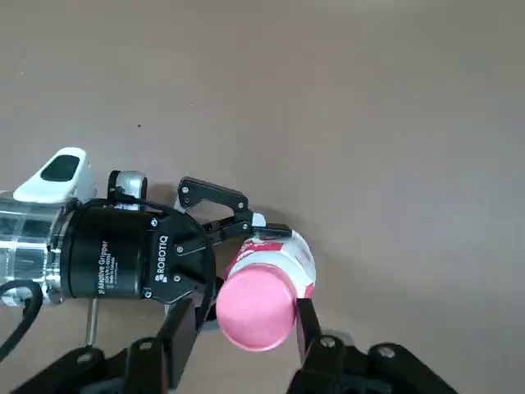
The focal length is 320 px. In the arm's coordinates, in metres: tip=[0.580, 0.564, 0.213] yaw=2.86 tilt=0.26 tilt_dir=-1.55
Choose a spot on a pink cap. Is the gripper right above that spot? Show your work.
Pink cap: pixel (256, 300)
Where the gripper would land: (247, 308)
Offset right in the image ~ 0.004 m
Offset up in the image ~ 0.004 m
Image right, in the arm's axes = (cos(yaw), sin(yaw)) = (cos(2.86), sin(2.86)) = (-0.961, 0.278)
Image up, in the arm's axes = (-sin(yaw), cos(yaw)) = (-0.278, -0.961)
Move = offset right * image right + offset up * image up = 0.004 * (-0.961, 0.278) + 0.004 * (-0.278, -0.961) = (-0.005, -0.003) m
Goal = tip + move = (0.580, 0.564) + (-0.005, -0.003) = (0.575, 0.561) m
Length of the move = sqrt((-0.005)**2 + (-0.003)**2) = 0.006 m
Lined up (within 0.02 m)? 0.006 < 0.02, so yes
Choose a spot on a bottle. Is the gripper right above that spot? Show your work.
Bottle: pixel (271, 272)
Where the gripper would land: (247, 308)
Offset right in the image ~ 0.012 m
Offset up in the image ~ 0.017 m
Image right, in the arm's axes = (cos(yaw), sin(yaw)) = (cos(2.86), sin(2.86)) = (-0.961, 0.278)
Image up, in the arm's axes = (-sin(yaw), cos(yaw)) = (-0.278, -0.961)
Move = offset right * image right + offset up * image up = 0.012 * (-0.961, 0.278) + 0.017 * (-0.278, -0.961) = (-0.016, -0.013) m
Goal = tip + move = (0.580, 0.564) + (-0.016, -0.013) = (0.564, 0.551) m
Length of the move = sqrt((-0.016)**2 + (-0.013)**2) = 0.021 m
Lined up (within 0.02 m)? 0.021 >= 0.02, so no
